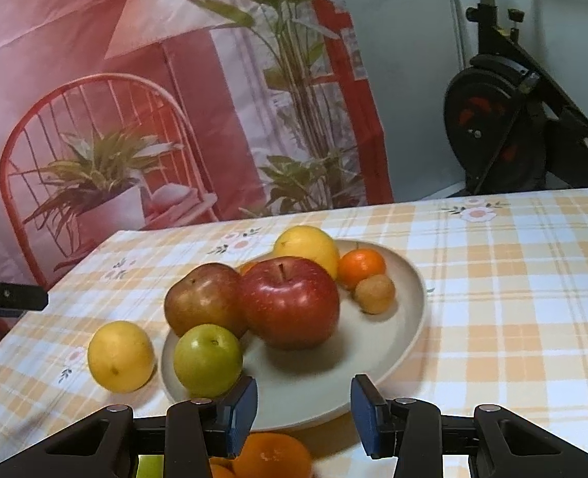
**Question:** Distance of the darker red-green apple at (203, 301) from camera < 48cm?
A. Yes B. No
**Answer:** A

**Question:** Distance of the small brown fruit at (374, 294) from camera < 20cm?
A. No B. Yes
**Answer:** A

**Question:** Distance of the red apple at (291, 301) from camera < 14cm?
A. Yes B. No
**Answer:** B

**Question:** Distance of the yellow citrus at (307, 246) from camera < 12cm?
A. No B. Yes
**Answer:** A

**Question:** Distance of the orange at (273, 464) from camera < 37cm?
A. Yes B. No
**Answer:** A

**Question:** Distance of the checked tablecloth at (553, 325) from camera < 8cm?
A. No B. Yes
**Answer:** A

